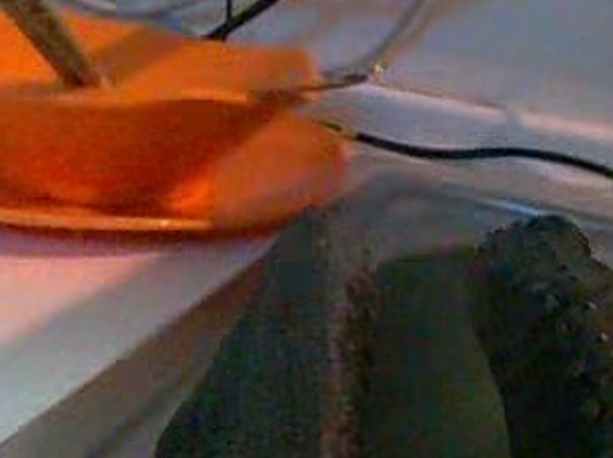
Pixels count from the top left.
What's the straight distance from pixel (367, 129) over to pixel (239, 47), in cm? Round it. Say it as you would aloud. Eleven centimetres
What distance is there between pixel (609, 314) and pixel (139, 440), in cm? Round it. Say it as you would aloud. Sixteen centimetres
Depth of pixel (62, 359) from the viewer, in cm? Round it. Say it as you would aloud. Twenty-four centimetres
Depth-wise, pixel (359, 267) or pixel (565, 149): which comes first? Pixel (359, 267)
